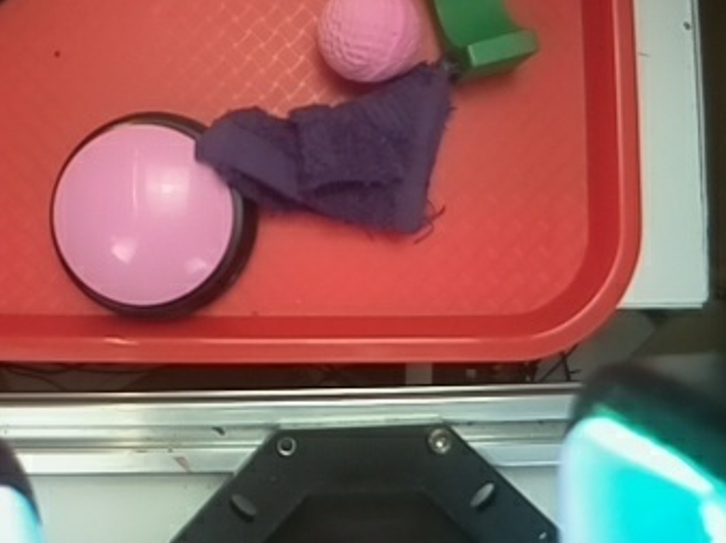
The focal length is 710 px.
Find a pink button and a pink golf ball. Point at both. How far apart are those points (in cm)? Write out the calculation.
Pink button: pixel (149, 213), depth ≈ 28.2 cm
Pink golf ball: pixel (372, 31), depth ≈ 27.8 cm
Difference across the image ≈ 11.4 cm
Depth difference = 28.2 - 27.8 = 0.4 cm
Total distance = √(difference across the image² + depth difference²) = √(11.4² + 0.4²) = 11.4 cm
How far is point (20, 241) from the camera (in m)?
0.31
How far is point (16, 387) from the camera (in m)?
0.30
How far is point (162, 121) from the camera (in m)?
0.29
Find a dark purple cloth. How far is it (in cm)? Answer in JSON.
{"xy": [342, 155], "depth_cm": 28.0}
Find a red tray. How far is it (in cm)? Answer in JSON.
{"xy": [149, 342], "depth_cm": 29.4}
